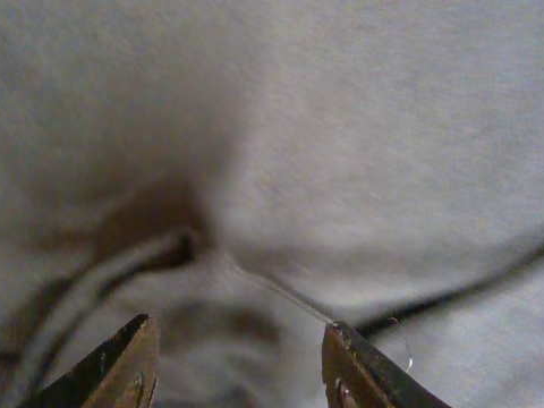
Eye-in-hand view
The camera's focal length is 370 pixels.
- the spot at column 425, row 222 distance from viewpoint: 6.8 in
- the spot at column 379, row 57 distance from viewpoint: 6.0 in
- the spot at column 244, row 112 distance from viewpoint: 5.8 in
